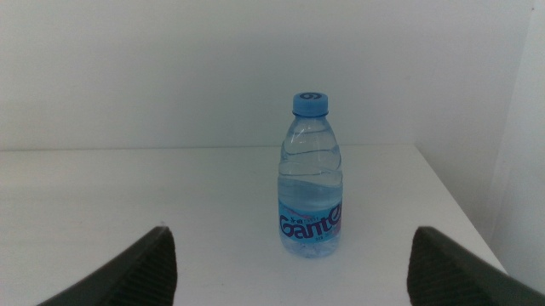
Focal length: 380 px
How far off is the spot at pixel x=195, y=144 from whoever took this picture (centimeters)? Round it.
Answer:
It's 66 cm away.
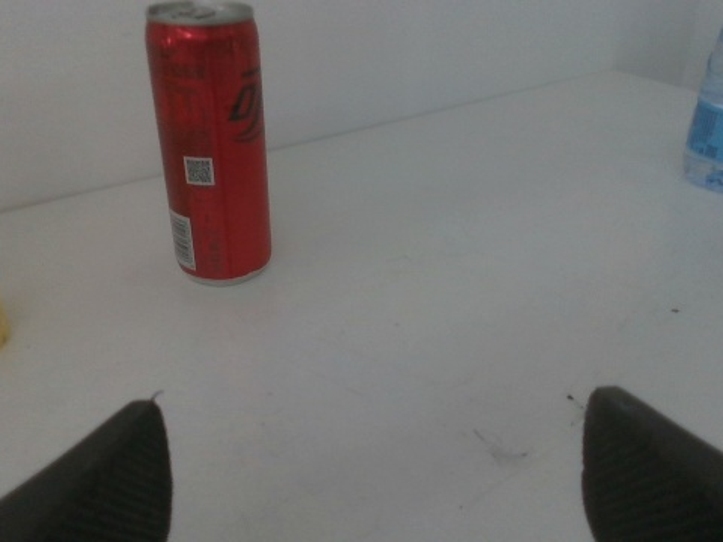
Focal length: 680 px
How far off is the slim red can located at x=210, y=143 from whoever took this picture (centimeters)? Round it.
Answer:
It's 35 cm away.
